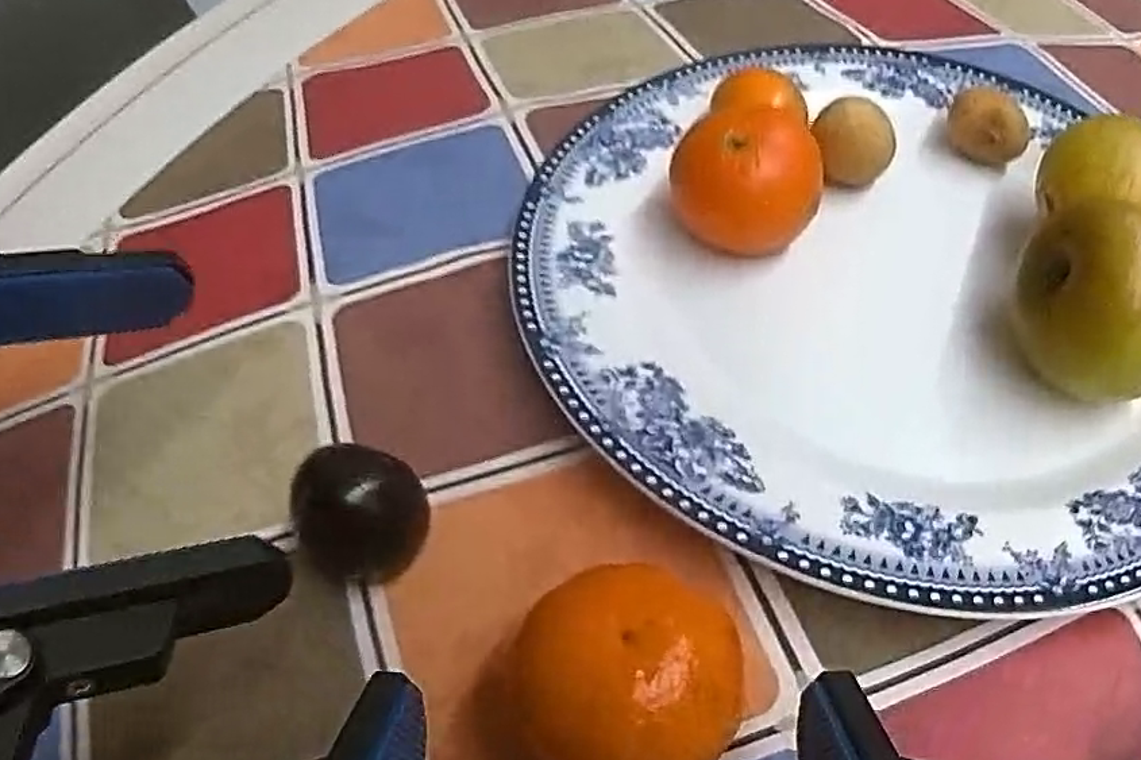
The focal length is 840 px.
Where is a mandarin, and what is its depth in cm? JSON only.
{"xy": [631, 675], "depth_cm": 12.3}
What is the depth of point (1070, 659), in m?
0.15
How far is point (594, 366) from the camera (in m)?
0.19
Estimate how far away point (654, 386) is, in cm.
18.4
